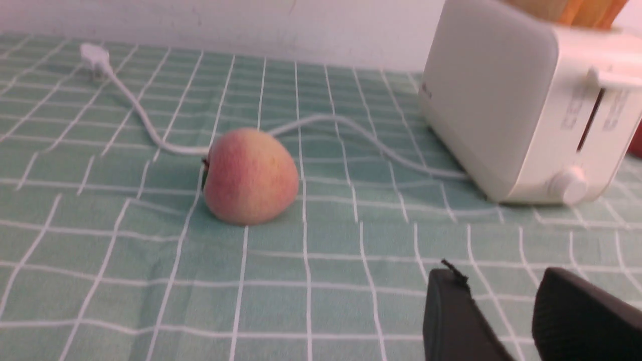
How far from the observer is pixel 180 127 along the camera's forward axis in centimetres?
49.1

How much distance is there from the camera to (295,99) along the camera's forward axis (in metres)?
0.605

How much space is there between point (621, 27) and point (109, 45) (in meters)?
0.648

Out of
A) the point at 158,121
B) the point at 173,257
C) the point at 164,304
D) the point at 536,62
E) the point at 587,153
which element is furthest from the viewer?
the point at 158,121

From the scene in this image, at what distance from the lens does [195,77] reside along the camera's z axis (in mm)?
621

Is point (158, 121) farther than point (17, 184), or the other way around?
point (158, 121)

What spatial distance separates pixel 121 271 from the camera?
31.7 centimetres

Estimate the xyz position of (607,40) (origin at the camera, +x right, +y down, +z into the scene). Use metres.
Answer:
(0.234, -0.120, 0.375)

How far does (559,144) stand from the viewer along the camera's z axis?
0.402m

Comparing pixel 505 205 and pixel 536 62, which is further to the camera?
pixel 505 205

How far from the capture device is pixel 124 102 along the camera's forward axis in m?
0.521

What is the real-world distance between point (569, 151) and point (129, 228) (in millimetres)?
379

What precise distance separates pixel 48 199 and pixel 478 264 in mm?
351

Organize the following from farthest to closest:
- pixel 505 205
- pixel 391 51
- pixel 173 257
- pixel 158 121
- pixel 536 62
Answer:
pixel 391 51 → pixel 158 121 → pixel 505 205 → pixel 536 62 → pixel 173 257

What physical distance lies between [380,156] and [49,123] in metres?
0.347

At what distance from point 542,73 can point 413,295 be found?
20.9 centimetres

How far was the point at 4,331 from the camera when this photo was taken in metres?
0.266

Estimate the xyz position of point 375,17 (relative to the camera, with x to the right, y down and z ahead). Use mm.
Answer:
(84, -272, 732)

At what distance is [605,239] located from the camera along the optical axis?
418 mm

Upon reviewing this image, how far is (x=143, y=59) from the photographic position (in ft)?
2.130

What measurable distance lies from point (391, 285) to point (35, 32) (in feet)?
2.199

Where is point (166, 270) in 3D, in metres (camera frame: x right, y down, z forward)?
(-0.112, 0.060, 0.323)

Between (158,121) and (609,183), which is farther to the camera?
(158,121)
